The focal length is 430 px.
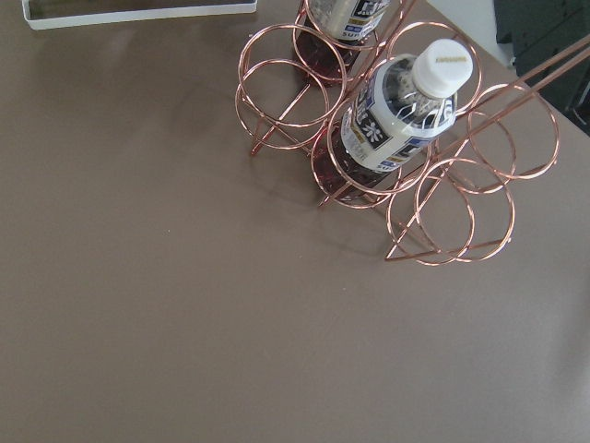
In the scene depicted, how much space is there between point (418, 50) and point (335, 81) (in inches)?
4.77

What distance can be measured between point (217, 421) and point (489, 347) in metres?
0.299

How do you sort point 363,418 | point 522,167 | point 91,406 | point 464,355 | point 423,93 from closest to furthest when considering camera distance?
point 423,93, point 91,406, point 363,418, point 464,355, point 522,167

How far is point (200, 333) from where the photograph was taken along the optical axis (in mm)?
412

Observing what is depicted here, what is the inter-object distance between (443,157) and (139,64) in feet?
1.126

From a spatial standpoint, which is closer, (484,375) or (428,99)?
(428,99)

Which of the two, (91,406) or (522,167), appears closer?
(91,406)

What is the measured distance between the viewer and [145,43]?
1.437 ft

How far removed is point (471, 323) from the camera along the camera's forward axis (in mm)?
471

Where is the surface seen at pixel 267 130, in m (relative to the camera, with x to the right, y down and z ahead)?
(-0.029, -0.099, 0.453)

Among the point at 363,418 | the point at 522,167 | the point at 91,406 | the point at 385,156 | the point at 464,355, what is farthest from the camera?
the point at 522,167

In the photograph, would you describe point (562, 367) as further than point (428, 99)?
Yes

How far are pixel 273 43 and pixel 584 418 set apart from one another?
0.546 metres

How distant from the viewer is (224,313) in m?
0.419

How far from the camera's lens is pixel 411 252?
469 millimetres

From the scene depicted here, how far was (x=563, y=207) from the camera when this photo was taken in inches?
20.29

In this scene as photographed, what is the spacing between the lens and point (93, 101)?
0.420 meters

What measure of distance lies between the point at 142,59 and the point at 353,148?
243 mm

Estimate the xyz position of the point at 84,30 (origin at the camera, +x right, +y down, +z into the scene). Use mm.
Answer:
(-211, -193, 427)

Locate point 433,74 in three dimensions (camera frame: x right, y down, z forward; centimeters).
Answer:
(8.4, -9.1, 26.1)

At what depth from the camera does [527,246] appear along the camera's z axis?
1.634 ft

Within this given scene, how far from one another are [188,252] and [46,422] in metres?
0.191

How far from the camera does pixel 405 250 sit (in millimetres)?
466
